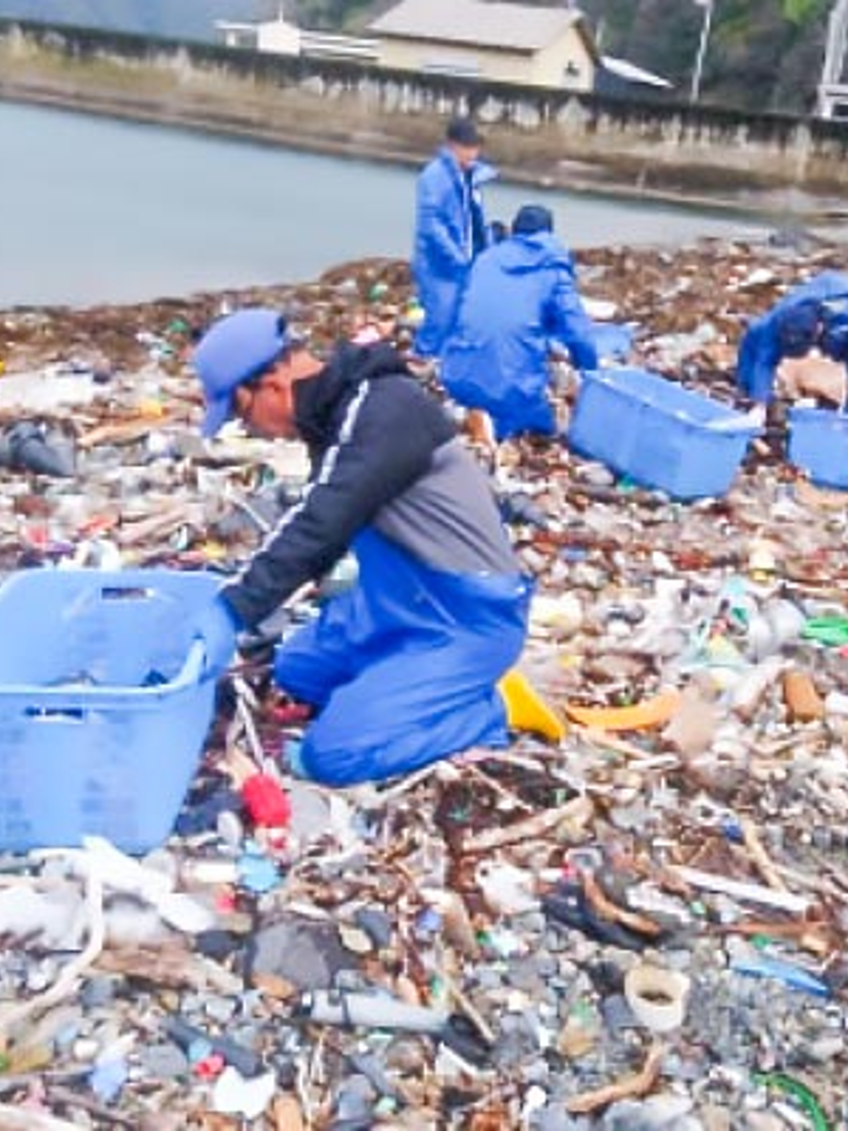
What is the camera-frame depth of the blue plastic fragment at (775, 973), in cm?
314.6
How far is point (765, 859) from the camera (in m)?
3.619
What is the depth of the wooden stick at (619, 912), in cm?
328.1
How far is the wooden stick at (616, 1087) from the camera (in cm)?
278.1
